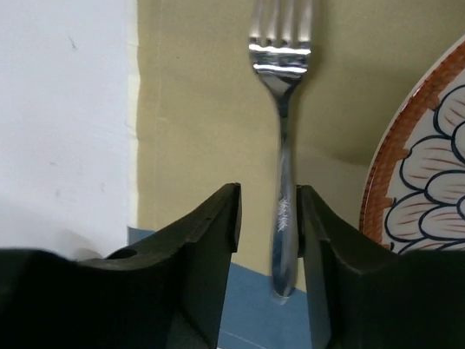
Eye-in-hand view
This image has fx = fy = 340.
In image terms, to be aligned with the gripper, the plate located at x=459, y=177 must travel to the left.
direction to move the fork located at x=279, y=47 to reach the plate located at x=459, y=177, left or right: right
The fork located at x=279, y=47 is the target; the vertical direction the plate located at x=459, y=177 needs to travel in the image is up.
